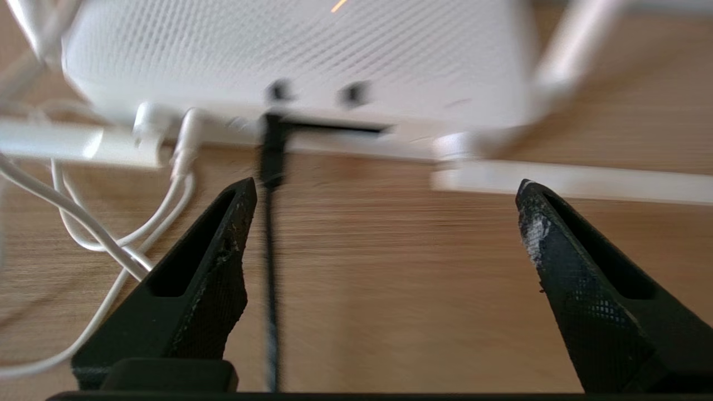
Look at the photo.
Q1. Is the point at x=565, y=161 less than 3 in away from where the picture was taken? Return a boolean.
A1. False

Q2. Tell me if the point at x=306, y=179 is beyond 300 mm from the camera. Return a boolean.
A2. False

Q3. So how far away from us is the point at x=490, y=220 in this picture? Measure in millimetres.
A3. Roughly 170 mm from the viewpoint.

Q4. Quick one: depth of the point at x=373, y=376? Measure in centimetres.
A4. About 14.0 cm.

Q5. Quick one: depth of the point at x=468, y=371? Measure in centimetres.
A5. I'd say 14.4 cm.

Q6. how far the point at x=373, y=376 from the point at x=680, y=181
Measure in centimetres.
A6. That's roughly 18.4 cm.

